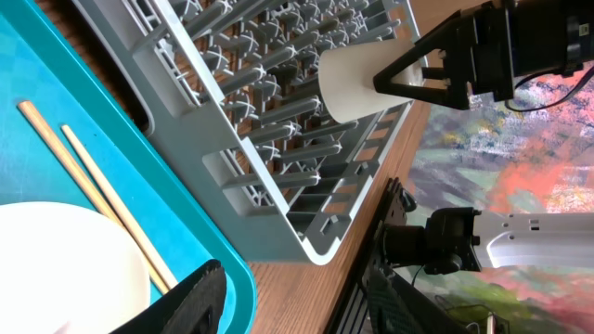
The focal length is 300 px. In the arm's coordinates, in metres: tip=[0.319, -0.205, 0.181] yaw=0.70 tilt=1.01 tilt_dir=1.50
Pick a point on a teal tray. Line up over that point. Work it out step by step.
Teal tray: pixel (46, 77)
Going straight down, the gripper lands at: (126, 250)
Offset right in the picture ~ -0.048 m
Offset up in the picture ~ 0.115 m
Picture right, in the arm's axes = (cos(yaw), sin(yaw)) = (cos(0.70), sin(0.70)) = (0.765, 0.644)
Picture up, in the arm's axes = (-sin(yaw), cos(yaw)) = (-0.644, 0.765)
Move = offset right * picture right + offset up * picture up = -0.048 * (0.765, 0.644) + 0.115 * (-0.644, 0.765) = (-0.111, 0.057) m
New position = tip + move = (0.319, -0.205) + (-0.111, 0.057) = (0.208, -0.148) m
Distance to move = sqrt((-0.111)**2 + 0.057**2) = 0.125 m
Lined up already (within 0.02 m)? 0.125 >= 0.02, so no
